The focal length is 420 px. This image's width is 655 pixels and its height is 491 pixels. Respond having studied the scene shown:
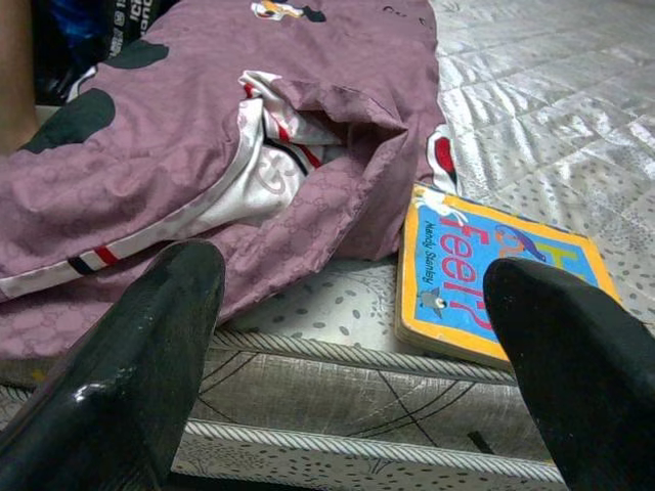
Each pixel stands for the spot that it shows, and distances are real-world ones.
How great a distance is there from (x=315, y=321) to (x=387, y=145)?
0.121m

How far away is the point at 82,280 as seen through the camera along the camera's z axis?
0.247 metres

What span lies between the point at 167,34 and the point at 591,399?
2.017ft

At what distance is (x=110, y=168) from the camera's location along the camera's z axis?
24.9cm

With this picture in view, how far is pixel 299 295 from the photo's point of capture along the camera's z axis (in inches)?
11.49

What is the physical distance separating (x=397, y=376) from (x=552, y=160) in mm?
365

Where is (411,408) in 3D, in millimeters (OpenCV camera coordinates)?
(53, 105, 267)

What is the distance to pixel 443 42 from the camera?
0.737m

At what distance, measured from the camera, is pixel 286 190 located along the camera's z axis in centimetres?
29.6

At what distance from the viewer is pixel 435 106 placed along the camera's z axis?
0.458 m

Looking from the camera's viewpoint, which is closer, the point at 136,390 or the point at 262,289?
the point at 136,390

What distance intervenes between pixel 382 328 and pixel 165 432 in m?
0.221

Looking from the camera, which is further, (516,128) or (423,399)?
(516,128)

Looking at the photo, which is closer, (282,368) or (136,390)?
(136,390)

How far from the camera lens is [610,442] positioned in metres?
0.061

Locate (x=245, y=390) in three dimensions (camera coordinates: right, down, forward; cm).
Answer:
(-5.3, 9.1, 26.3)

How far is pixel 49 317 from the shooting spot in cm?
24.4

